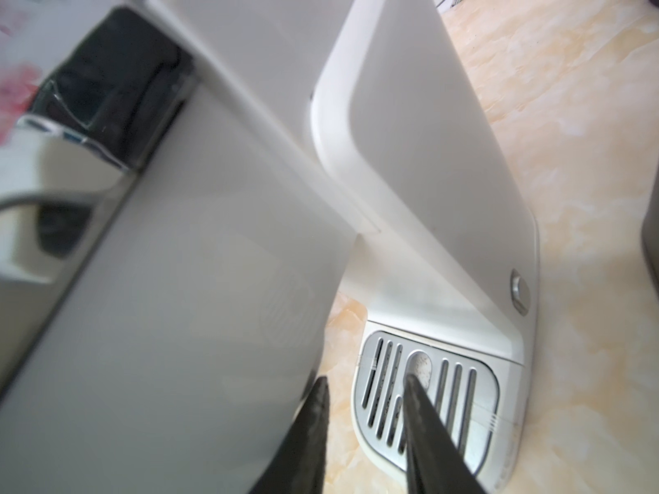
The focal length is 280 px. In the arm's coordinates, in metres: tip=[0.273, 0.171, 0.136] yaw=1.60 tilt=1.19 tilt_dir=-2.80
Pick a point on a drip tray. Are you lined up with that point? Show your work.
Drip tray: at (458, 379)
Going straight down, the gripper lands at: (367, 394)
Error right in the image ≈ -0.003 m
Error up in the image ≈ 0.019 m
Image right, in the arm's axes = (cos(yaw), sin(yaw)) = (cos(1.60), sin(1.60)) = (-0.029, 1.000)
Image up, in the arm's axes = (-sin(yaw), cos(yaw)) = (-1.000, -0.029)
Move = error right · image right + error up · image up = -0.003 · (-0.029, 1.000) + 0.019 · (-1.000, -0.029) = (-0.019, -0.004) m
Goal = tip + move = (0.273, 0.171) + (-0.019, -0.004) = (0.254, 0.167) m
Distance to move = √((-0.019)² + (-0.004)²) = 0.019 m
Lined up (within 0.02 m)? 0.019 < 0.02, so yes
